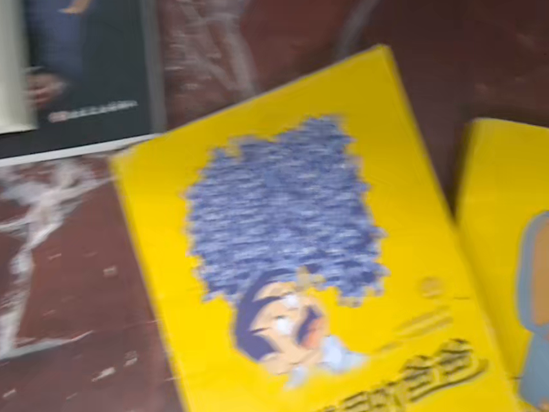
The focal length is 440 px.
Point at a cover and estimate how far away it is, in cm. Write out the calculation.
Pixel: (336, 361)
Endpoints: (181, 391), (475, 295)
Size in the image = √((475 - 181)² + (391 - 295)²) = 309 px
True size ≈ 14.4 cm
Distance from the camera = focal length · true size / size in the image = 440 · 14.4 / 309 = 20.5 cm
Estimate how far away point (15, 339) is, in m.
0.241
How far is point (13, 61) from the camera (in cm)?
21.6
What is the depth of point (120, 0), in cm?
22.3
